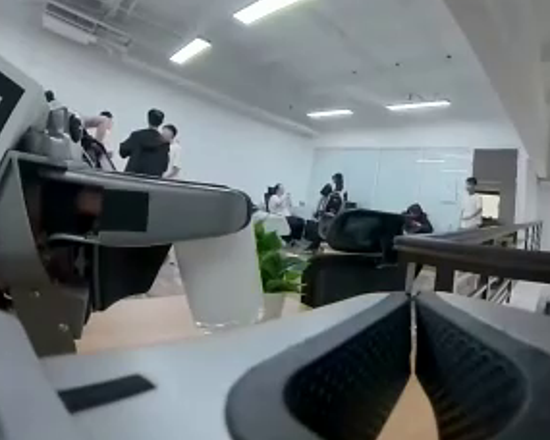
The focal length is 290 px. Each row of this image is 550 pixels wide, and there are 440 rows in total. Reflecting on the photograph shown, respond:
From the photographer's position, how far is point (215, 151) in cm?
654.0

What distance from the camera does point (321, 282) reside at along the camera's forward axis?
1.028 metres

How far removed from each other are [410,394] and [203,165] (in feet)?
20.900

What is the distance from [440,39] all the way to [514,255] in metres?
4.325

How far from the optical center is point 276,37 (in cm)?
471.9

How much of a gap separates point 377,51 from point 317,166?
3306 millimetres

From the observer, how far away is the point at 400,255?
2.893 ft

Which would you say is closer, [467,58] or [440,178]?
[467,58]

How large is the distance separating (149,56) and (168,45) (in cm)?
43.8

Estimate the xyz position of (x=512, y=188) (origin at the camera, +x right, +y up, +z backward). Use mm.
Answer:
(4211, 411, -4107)

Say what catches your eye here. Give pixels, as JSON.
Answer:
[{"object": "cup", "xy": [217, 275]}]

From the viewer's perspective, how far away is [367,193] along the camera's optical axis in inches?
244.77

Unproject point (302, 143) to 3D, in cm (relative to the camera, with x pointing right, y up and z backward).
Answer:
(60.5, 188.0, -732.7)

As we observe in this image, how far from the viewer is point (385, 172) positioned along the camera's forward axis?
19.646 feet

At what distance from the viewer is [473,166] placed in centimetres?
464.5

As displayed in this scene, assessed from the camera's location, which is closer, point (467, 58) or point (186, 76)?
point (467, 58)

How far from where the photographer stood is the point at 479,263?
664 mm

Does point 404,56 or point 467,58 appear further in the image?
point 404,56
